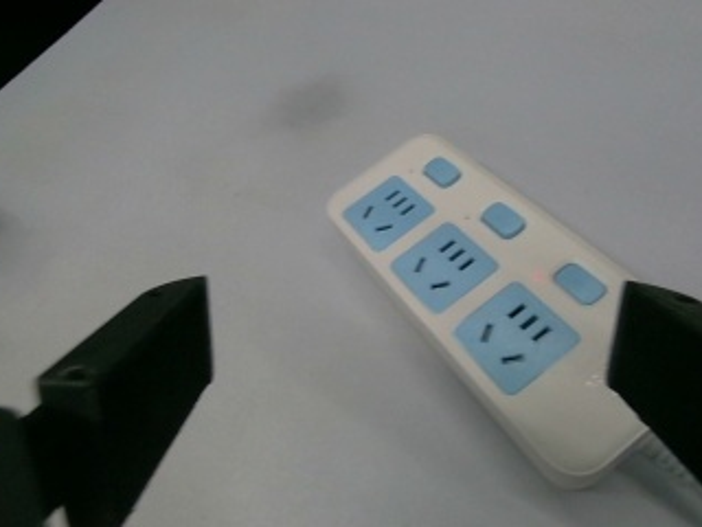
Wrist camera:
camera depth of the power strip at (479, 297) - 18.6 centimetres.
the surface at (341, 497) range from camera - 19.0 centimetres.
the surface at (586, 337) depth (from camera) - 16.4 centimetres.
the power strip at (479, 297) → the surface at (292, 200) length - 14.4 centimetres.
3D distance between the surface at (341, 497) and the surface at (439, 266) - 10.1 centimetres.
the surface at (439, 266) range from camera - 19.9 centimetres.
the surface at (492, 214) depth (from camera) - 20.3 centimetres.
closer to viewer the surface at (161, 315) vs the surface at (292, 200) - The surface at (161, 315).
